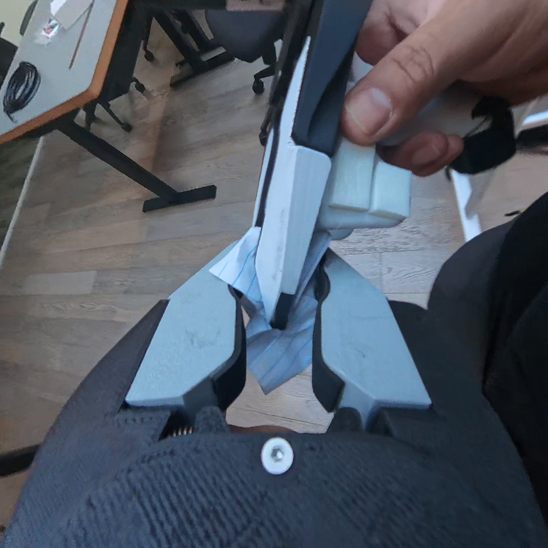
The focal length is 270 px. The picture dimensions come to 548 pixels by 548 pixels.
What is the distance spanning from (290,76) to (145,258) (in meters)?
1.753

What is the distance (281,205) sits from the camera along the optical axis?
3.69 inches

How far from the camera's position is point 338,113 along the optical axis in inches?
3.32

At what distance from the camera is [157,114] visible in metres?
2.011

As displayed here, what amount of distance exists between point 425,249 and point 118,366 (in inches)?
43.62

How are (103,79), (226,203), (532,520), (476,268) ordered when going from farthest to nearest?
(226,203)
(103,79)
(476,268)
(532,520)

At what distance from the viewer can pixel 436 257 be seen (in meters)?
0.963

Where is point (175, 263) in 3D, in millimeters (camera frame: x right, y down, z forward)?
(-562, -63, 1543)

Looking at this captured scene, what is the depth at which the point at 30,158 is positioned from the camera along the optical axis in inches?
112.54

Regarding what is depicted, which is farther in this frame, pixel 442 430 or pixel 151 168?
pixel 151 168

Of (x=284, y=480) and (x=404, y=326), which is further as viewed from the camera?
(x=404, y=326)

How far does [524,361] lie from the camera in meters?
0.178

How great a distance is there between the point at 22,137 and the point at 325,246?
1.480m

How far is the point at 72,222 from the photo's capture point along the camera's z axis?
215.1cm

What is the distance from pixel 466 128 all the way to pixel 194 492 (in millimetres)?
168

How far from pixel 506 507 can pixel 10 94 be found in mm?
1700

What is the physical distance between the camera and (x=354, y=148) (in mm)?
98

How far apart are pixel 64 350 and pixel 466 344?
2219 mm

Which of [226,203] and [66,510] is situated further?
[226,203]

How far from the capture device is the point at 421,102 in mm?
92

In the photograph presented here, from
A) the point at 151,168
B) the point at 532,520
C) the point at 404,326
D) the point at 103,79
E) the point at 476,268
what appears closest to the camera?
the point at 532,520

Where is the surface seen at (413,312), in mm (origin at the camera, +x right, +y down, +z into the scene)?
(48, 13, 91)

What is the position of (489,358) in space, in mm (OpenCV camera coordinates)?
(195, 76, 236)
